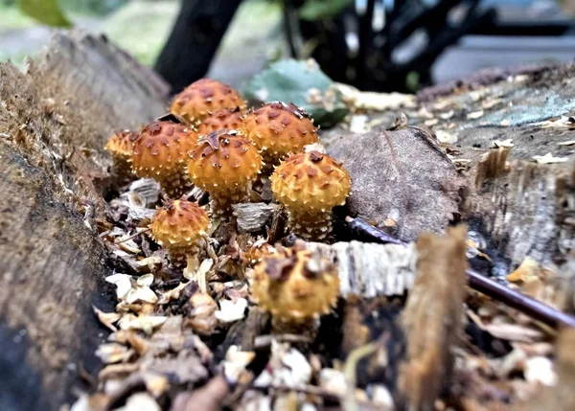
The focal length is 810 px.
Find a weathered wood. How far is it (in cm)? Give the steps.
Pixel: (370, 266)
Endpoints: (298, 242), (414, 275)
Size in pixels = √((414 - 298)² + (275 - 242)²) = 121 px
Physical size ≈ 3.4 cm
Distance from the camera = focal length × physical size / size in pixels = 810 × 3.4 / 121 = 22.8 cm
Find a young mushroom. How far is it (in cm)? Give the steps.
Pixel: (310, 192)
Endpoints: (310, 151), (311, 239)
Size in pixels = √((311 - 310)² + (239 - 151)²) = 88 px
Physical size ≈ 2.7 cm
Distance from the camera = focal length × physical size / size in pixels = 810 × 2.7 / 88 = 24.9 cm
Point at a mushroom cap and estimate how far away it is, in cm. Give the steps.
Pixel: (295, 285)
Endpoints: (252, 283), (338, 286)
Size in pixels = √((338 - 252)² + (286 - 283)²) = 86 px
Physical size ≈ 2.3 cm
Distance from the camera = focal length × physical size / size in pixels = 810 × 2.3 / 86 = 21.7 cm
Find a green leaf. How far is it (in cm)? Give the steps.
Pixel: (299, 90)
Endpoints: (256, 75), (348, 109)
Size in pixels = √((348 - 256)² + (109 - 75)²) = 98 px
Physical size ≈ 4.9 cm
Distance from the camera = focal length × physical size / size in pixels = 810 × 4.9 / 98 = 40.5 cm
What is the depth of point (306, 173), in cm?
24.6
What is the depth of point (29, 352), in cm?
21.7
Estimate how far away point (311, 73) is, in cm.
41.4
